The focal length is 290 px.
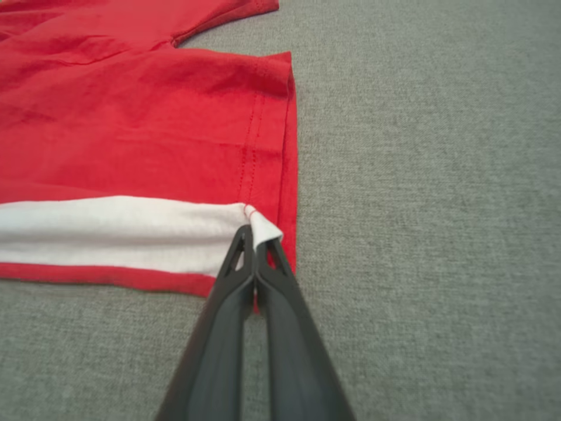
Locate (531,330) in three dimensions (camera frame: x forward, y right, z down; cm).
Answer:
(9.9, 8.0, 3.9)

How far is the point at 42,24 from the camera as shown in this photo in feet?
0.665

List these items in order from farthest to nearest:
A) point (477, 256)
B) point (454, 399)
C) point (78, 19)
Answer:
1. point (78, 19)
2. point (477, 256)
3. point (454, 399)

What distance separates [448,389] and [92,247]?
13.3 cm

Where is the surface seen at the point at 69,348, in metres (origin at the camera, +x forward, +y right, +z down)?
(0.096, -0.077, 0.051)

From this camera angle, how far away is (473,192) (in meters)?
0.126

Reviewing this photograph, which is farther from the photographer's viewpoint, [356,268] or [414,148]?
[414,148]

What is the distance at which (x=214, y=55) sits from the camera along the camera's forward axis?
146 mm

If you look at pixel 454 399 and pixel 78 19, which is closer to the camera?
pixel 454 399

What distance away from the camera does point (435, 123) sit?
148 millimetres

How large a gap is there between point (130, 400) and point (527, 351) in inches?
5.05

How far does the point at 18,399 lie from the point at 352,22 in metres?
0.276

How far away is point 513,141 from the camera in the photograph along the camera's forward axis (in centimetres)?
14.1

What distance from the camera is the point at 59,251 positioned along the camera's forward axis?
0.108 m

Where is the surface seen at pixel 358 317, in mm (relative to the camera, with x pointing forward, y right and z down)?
(101, 26, 36)

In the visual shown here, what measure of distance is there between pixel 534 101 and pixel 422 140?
69 mm

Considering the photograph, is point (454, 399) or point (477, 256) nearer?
point (454, 399)

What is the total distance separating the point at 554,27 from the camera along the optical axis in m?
0.202

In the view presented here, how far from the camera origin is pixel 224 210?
10.4 centimetres

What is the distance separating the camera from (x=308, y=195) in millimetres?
126

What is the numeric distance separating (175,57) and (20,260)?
12.3 cm

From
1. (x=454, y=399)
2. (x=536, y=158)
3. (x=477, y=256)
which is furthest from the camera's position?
(x=536, y=158)

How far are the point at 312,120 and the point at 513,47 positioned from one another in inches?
5.58
